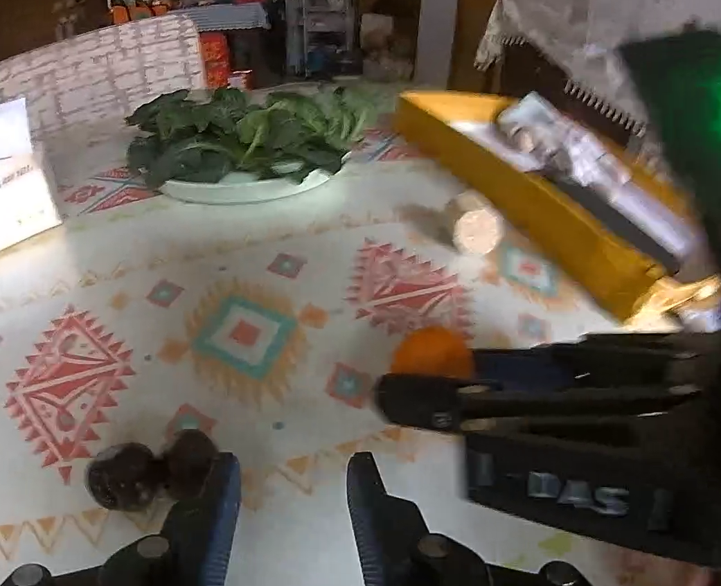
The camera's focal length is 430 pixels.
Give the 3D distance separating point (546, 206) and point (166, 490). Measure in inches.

I get 10.9in.

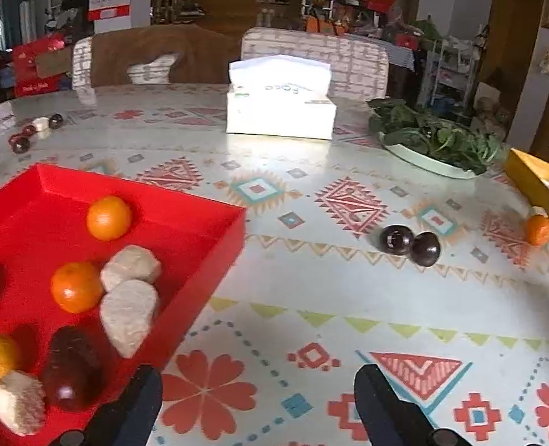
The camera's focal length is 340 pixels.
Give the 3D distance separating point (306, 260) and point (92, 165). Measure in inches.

I get 10.7in.

